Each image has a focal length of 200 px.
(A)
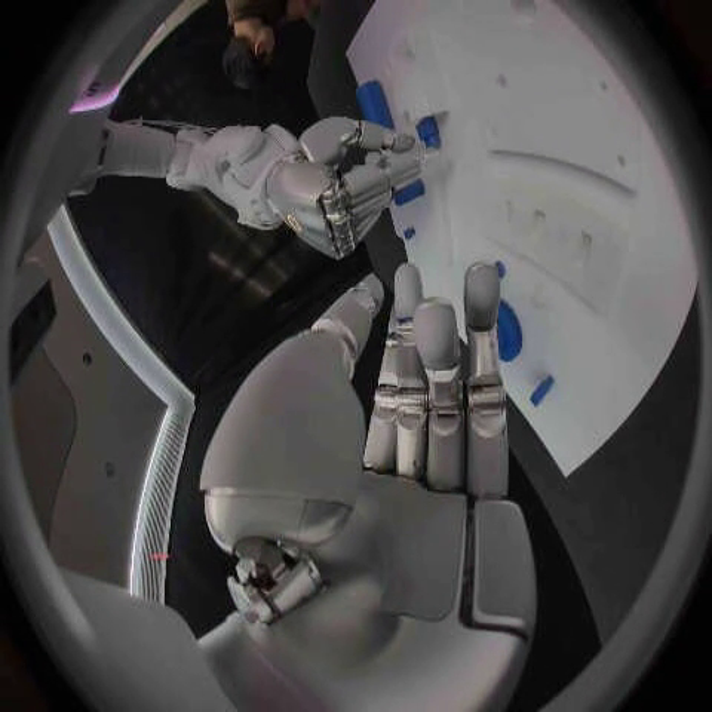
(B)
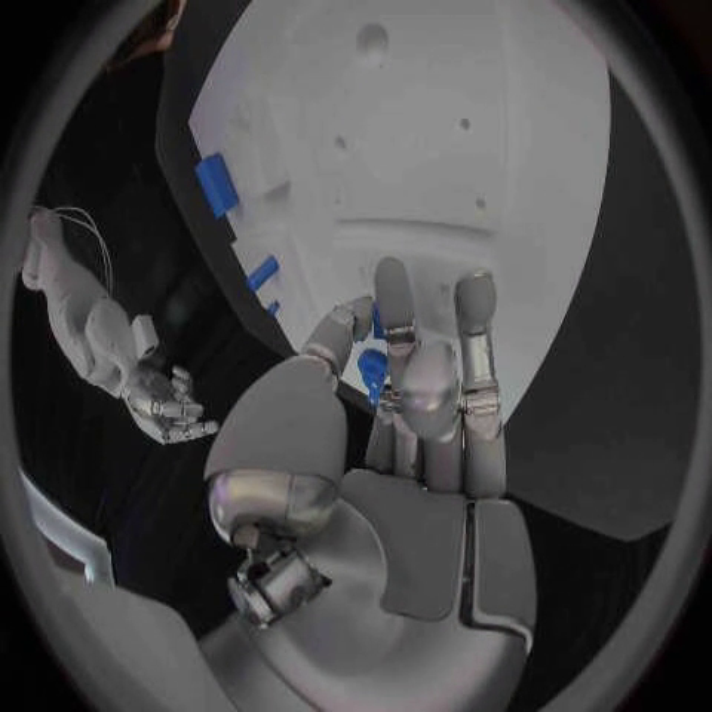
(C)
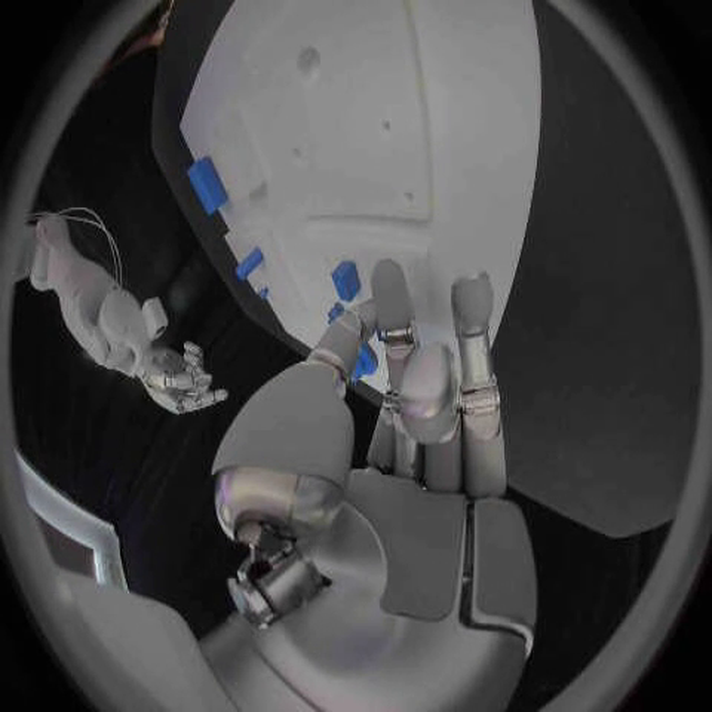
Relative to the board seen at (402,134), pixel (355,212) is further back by 5 cm.
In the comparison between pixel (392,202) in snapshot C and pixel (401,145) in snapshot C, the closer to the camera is pixel (401,145) in snapshot C.
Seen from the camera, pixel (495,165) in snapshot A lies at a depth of 10 cm.
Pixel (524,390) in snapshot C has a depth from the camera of 14 cm.
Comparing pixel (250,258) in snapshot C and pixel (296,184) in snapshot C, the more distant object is pixel (250,258) in snapshot C.
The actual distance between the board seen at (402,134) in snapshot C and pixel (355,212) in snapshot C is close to 5 cm.
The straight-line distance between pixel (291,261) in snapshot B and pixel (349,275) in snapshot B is 7 cm.
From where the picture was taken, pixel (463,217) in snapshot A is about 17 cm away.
